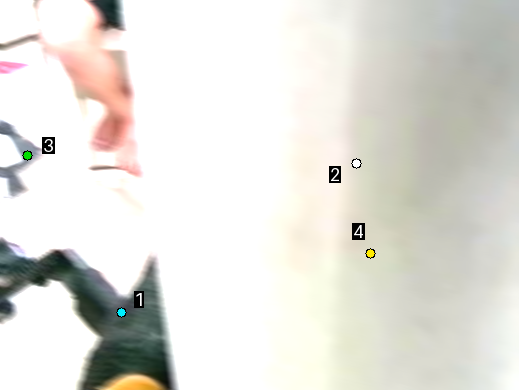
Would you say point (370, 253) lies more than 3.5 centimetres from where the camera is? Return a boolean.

true

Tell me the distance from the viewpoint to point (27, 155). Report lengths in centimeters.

approximately 19.2 centimetres

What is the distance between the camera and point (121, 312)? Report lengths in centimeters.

approximately 7.3 centimetres

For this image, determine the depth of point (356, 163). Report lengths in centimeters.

approximately 4.7 centimetres

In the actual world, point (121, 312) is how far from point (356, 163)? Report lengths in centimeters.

approximately 4.4 centimetres

